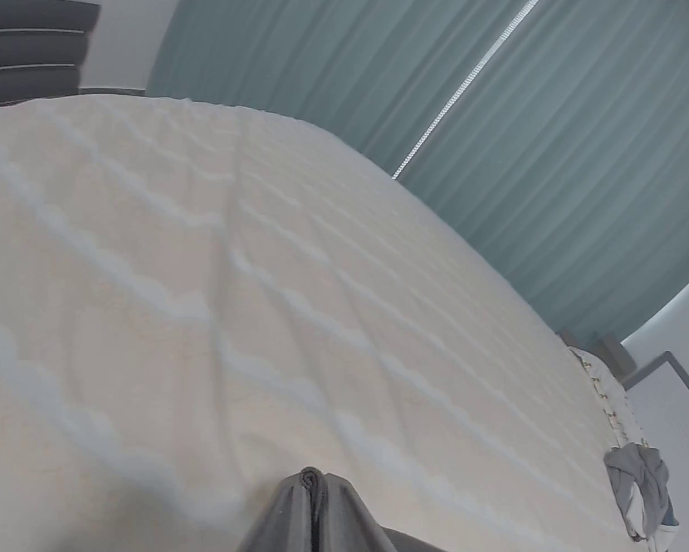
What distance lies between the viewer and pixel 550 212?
1.320 meters

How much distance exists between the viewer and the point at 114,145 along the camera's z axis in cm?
19.8

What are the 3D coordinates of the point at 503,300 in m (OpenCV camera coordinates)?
(0.444, 0.054, 0.760)

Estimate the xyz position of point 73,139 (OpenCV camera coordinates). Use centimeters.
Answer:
(-21.4, -12.5, 17.0)

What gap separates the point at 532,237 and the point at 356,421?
1.599 meters

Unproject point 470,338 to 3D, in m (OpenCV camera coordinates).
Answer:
(0.169, 0.077, 0.365)

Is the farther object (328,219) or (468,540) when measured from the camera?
(328,219)

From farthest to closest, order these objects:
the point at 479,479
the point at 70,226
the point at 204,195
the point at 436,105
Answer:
1. the point at 436,105
2. the point at 204,195
3. the point at 479,479
4. the point at 70,226

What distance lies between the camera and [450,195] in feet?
4.677

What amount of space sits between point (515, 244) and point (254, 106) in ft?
5.066

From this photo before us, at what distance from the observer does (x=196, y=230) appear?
0.182 meters

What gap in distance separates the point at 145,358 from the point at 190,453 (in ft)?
0.147

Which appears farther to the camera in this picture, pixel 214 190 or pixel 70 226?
pixel 214 190

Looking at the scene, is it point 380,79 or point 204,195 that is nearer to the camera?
point 204,195

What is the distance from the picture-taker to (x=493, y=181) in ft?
4.422

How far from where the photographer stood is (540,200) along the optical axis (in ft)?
4.319

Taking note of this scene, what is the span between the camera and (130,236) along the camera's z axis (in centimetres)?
14.3

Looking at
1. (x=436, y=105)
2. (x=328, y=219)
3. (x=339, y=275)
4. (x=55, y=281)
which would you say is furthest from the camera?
(x=436, y=105)

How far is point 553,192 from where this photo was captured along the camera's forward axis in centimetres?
128.3

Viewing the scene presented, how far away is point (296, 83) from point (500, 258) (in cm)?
137.4

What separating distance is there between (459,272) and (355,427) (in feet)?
1.728

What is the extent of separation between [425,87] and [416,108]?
0.357 feet

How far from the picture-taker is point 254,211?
0.843 ft
